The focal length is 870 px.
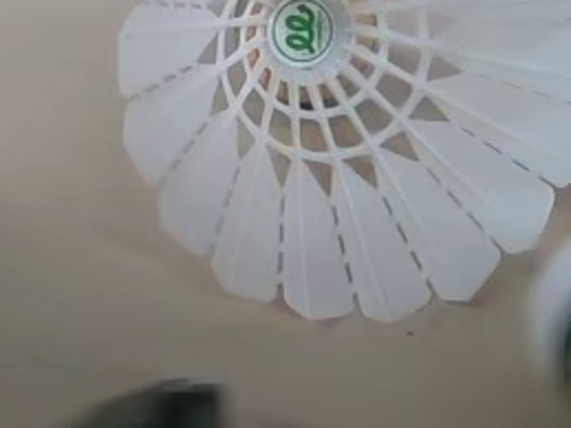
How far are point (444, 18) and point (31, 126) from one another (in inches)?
3.09

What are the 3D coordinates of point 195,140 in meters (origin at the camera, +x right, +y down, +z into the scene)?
(-0.014, -0.011, 0.140)

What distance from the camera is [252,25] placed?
0.469ft

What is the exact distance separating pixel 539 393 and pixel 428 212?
3.5 cm

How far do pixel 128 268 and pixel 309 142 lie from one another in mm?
36

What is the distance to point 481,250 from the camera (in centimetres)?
13.3

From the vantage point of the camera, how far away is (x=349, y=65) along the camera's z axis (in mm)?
143

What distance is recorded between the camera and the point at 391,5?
0.463ft

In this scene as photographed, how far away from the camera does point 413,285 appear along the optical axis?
13.3 centimetres

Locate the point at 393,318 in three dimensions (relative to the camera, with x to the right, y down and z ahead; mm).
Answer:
(17, 16, 131)

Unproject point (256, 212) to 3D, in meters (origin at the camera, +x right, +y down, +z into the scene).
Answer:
(-0.004, 0.000, 0.138)

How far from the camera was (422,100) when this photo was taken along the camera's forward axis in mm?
141

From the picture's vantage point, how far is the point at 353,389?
0.395 ft

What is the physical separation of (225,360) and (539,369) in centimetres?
4.5

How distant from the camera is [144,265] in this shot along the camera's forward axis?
0.144 metres

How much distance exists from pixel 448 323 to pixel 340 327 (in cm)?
1.7

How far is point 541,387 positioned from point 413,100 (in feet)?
0.169

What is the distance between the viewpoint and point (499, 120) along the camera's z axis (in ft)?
0.454
